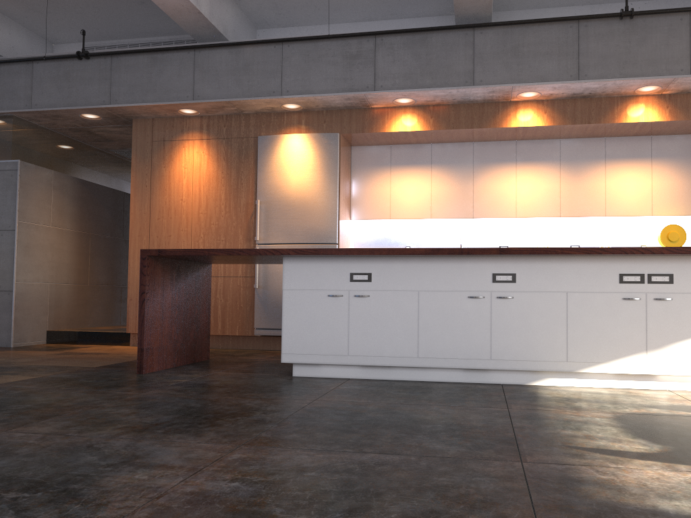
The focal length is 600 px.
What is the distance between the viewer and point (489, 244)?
711cm

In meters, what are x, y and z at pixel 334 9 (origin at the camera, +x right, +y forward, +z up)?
(-0.43, 6.99, 3.07)

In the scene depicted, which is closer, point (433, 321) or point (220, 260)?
point (433, 321)

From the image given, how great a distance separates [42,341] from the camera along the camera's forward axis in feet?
23.8

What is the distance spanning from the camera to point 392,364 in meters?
4.35

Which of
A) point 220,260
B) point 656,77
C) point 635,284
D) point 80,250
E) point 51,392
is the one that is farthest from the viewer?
point 80,250

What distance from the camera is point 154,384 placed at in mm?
4063

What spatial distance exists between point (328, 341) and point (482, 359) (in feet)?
3.71

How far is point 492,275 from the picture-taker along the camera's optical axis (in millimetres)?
4249

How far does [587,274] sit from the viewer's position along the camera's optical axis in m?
4.13

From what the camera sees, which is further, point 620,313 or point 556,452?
point 620,313

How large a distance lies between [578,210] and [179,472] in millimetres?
5726

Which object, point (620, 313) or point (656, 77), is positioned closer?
point (620, 313)

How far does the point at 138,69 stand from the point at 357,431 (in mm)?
5540

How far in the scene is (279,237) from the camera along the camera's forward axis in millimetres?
6699

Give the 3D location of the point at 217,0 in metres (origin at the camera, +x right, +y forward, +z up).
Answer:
(-1.65, 6.40, 2.91)

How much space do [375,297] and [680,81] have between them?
3.80 m

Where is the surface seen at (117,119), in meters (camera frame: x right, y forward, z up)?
(-3.04, 7.16, 1.83)

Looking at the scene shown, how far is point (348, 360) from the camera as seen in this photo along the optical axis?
4414mm

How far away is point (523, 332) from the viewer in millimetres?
4192

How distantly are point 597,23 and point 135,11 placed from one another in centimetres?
520

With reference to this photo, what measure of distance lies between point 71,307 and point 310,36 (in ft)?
15.2

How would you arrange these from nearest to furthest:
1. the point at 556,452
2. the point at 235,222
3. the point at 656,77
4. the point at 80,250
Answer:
the point at 556,452 < the point at 656,77 < the point at 235,222 < the point at 80,250
